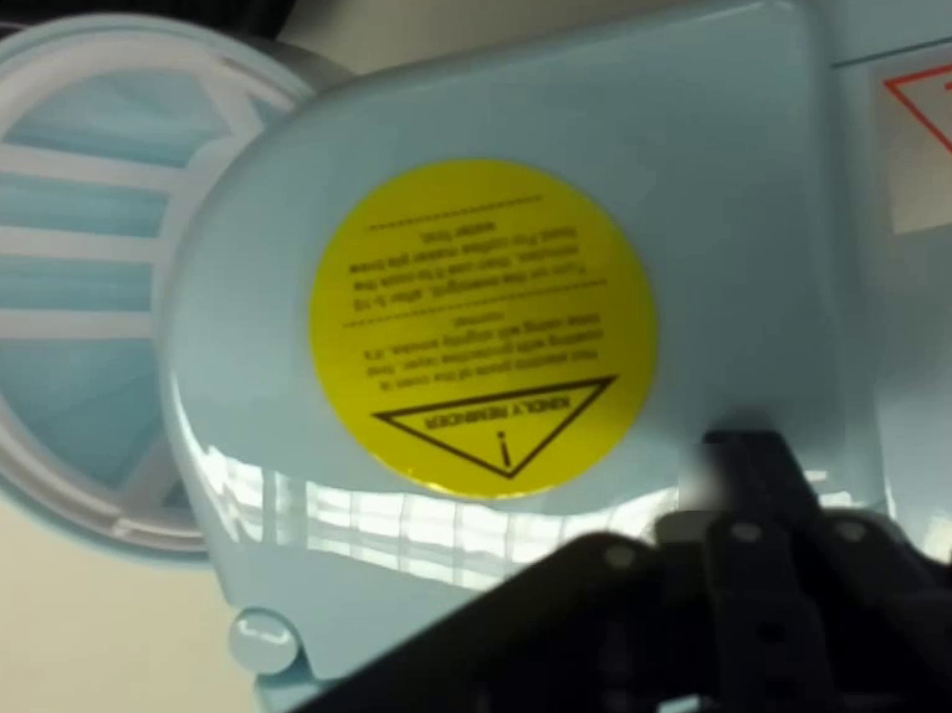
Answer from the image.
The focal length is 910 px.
Tell me whether the yellow warning sticker needs to go down or up in the image to reach the lid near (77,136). -> up
With the gripper camera view in mind, would the yellow warning sticker be wider than 3 cm? Yes or no? -> yes
Which way, left or right, should the yellow warning sticker be dragged across the image to reach the lid? -> left
